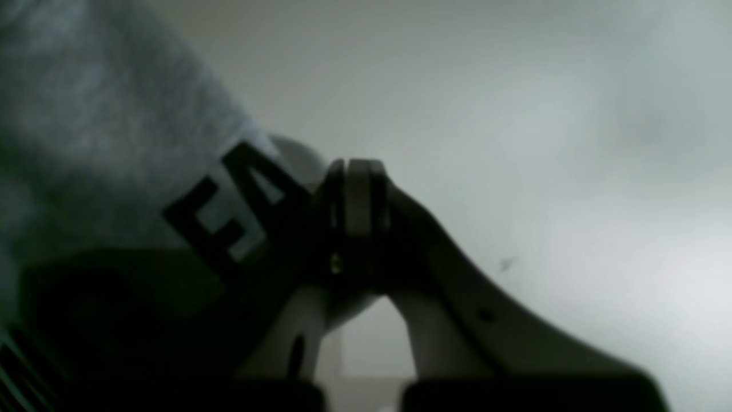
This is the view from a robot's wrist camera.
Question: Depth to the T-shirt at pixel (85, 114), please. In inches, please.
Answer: The T-shirt at pixel (85, 114) sits about 4.3 in away.

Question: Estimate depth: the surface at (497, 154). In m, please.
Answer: Estimated at 0.115 m.

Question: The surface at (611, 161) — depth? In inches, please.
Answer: Depth: 4.5 in.

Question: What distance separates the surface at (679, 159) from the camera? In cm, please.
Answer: Roughly 11.5 cm.

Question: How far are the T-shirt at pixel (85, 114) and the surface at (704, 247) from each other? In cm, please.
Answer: It comes to 23.2 cm.

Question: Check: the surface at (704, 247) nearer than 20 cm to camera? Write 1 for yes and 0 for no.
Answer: 1

